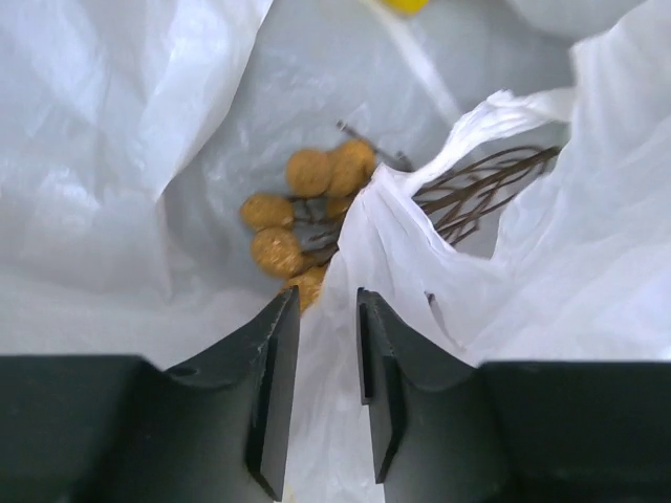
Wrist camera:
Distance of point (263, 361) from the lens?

83 millimeters

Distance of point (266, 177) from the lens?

217 millimeters

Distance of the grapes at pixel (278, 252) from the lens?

202 millimeters

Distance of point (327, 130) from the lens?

221 millimeters

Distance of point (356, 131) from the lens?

225 millimeters

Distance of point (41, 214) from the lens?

191 millimeters

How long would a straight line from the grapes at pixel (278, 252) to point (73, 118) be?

113 millimeters

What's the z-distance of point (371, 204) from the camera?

166 millimeters

